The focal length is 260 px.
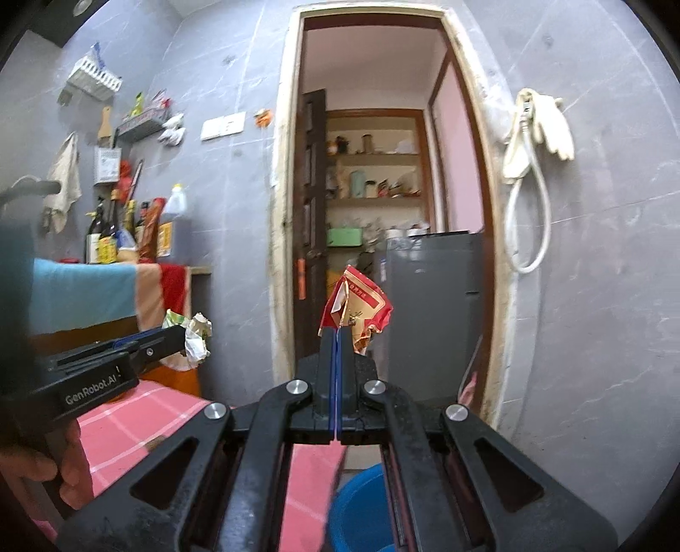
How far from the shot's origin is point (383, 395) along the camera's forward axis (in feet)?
0.249

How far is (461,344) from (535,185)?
760 millimetres

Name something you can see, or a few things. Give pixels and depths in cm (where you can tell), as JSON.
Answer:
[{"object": "torn red snack packet", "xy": [361, 306], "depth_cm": 14.6}, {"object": "blue tub", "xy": [361, 505]}]

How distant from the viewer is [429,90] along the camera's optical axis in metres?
1.705

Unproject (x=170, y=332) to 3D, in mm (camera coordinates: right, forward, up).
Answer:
(-111, 148, -42)

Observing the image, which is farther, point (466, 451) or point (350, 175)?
point (350, 175)

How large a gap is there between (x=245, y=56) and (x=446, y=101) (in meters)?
1.335

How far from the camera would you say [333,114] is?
1947 mm

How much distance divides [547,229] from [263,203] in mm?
855

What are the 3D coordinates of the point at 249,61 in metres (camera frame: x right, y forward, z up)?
(-0.350, 0.768, 0.851)

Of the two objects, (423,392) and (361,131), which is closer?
(423,392)

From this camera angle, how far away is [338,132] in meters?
2.103

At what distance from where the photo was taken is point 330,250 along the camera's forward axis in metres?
1.883

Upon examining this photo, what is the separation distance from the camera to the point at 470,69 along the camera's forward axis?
0.688 meters

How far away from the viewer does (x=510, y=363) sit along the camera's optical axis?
677 millimetres

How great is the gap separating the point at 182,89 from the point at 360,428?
131.7 centimetres

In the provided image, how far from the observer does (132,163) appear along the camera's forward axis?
827 mm
